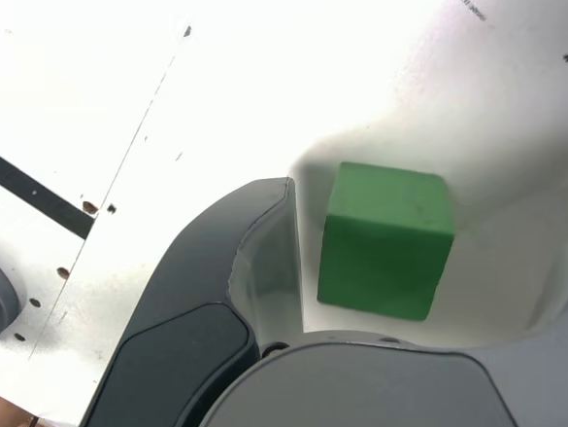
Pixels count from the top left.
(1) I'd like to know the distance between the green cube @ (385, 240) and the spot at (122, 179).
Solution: 5.2 inches
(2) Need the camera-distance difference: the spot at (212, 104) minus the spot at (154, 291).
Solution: 2.8 inches
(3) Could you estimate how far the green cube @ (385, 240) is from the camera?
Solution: 4.6 inches
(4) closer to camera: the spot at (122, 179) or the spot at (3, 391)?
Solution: the spot at (122, 179)
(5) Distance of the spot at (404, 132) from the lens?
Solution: 5.5 inches
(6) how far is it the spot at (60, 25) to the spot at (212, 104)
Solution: 2.6 inches
